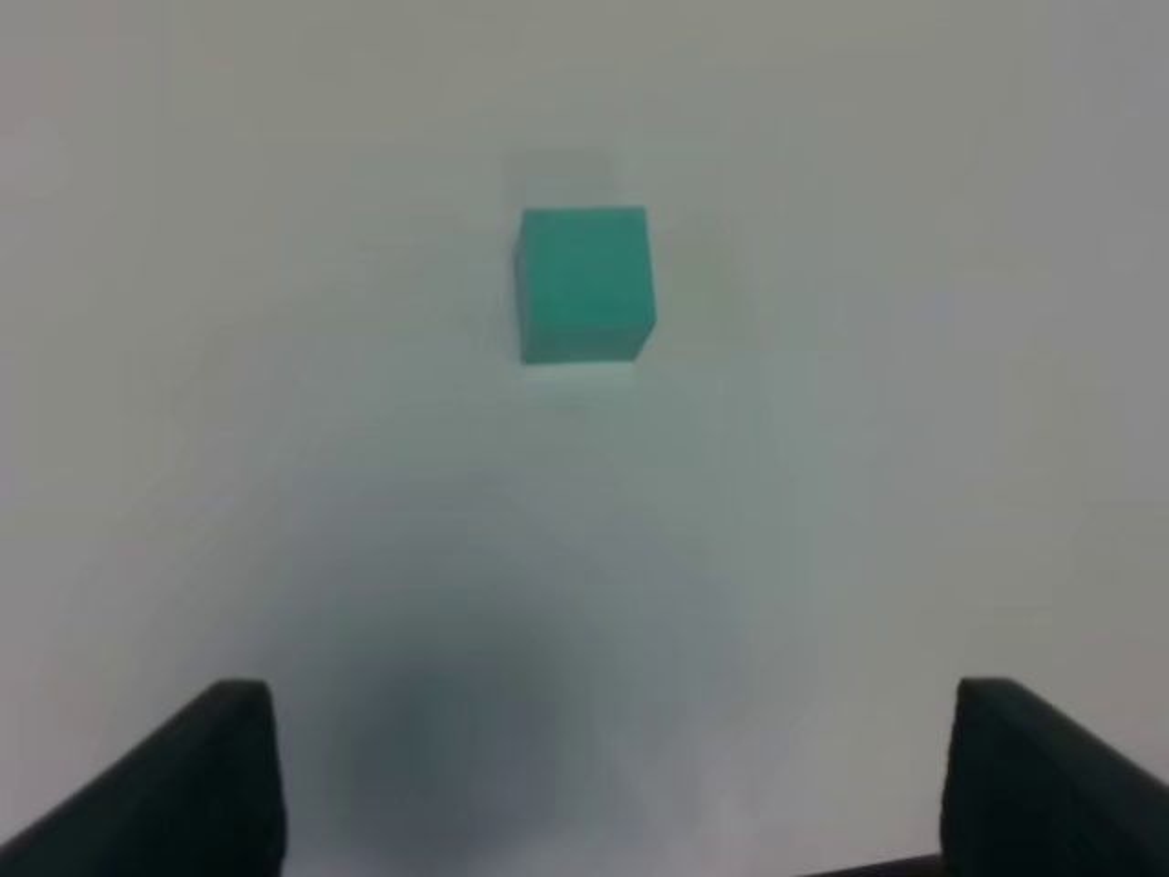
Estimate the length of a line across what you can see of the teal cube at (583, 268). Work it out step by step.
Physical span ≈ 5.3 cm
Edge pixels: (582, 209), (586, 368)
Span in the image = sqrt((586 - 582)^2 + (368 - 209)^2) = 159 px
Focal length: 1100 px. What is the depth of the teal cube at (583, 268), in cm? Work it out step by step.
Depth = focal length * physical span / span in the image = 1100 * 5.3 / 159 = 36.7 cm
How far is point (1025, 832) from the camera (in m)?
0.104
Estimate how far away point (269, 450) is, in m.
0.344
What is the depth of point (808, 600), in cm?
35.9
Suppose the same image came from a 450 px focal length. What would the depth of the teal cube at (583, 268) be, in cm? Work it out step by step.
Depth = focal length * physical span / span in the image = 450 * 5.3 / 159 = 15.0 cm
